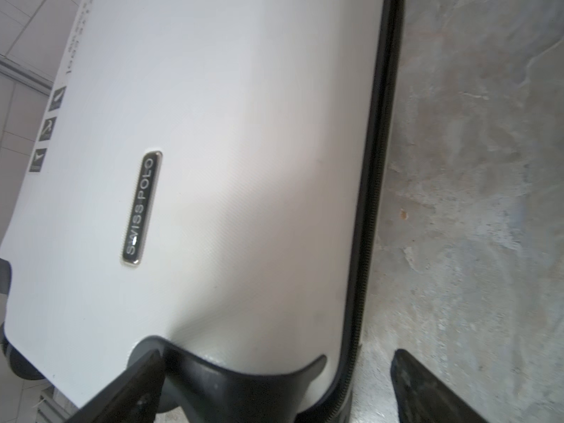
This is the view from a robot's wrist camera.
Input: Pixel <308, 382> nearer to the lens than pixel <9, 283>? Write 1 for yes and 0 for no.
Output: 1
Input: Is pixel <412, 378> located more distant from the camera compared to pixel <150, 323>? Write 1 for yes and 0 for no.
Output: 0
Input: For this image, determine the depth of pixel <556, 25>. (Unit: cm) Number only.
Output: 23.9
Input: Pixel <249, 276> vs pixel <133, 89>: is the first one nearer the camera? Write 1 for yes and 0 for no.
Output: 1
